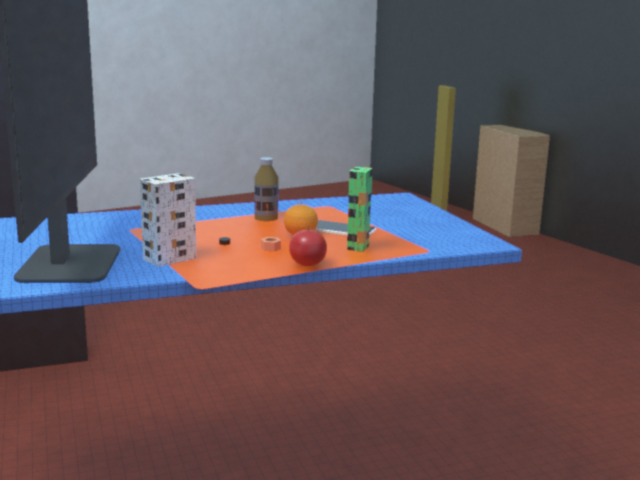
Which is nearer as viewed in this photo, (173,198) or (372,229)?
(173,198)

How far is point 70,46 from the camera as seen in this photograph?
154.9 centimetres

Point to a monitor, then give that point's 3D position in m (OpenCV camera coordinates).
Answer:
(50, 132), at (-0.481, -0.192, 1.395)

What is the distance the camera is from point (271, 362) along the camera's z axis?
2907 mm

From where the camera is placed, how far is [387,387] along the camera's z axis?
2737 millimetres

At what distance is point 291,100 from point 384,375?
3087mm

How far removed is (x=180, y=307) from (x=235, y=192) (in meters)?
2.135

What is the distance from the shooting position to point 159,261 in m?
1.559

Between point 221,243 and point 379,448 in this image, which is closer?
point 221,243

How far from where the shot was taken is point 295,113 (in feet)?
18.206

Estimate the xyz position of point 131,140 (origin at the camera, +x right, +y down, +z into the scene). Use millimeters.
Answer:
(-1193, -630, 4952)

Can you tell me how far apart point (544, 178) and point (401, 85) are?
4.803 ft

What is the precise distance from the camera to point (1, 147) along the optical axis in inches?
101.39

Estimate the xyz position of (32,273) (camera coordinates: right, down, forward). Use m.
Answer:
(-0.543, 0.063, 1.479)

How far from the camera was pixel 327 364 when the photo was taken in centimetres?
290.2

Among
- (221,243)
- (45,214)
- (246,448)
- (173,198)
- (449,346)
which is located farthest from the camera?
(449,346)

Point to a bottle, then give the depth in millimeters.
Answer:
(266, 191), 1887 millimeters

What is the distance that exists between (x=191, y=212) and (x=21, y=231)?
41.7cm

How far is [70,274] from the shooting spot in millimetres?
1479
